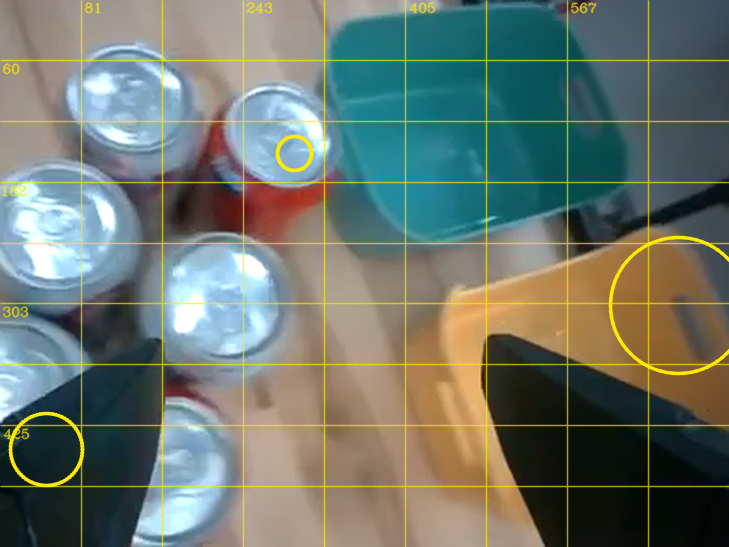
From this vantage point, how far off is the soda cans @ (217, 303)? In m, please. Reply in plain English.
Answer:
From where the picture was taken, the soda cans @ (217, 303) is about 0.242m away.
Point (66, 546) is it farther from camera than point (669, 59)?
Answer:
no
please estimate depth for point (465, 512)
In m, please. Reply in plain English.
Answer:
Relative to the camera, point (465, 512) sits at a depth of 0.399m.
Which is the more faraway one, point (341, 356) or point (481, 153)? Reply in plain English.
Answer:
Of the pair point (341, 356) and point (481, 153), the one farther out is point (481, 153).
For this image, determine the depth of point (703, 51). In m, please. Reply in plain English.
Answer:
Looking through the camera, point (703, 51) is about 2.173m away.
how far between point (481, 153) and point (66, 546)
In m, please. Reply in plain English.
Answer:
Straight-line distance, point (481, 153) to point (66, 546): 0.452m.
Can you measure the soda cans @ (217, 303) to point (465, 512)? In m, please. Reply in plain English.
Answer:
As the crow flies, the soda cans @ (217, 303) to point (465, 512) is 0.242m.
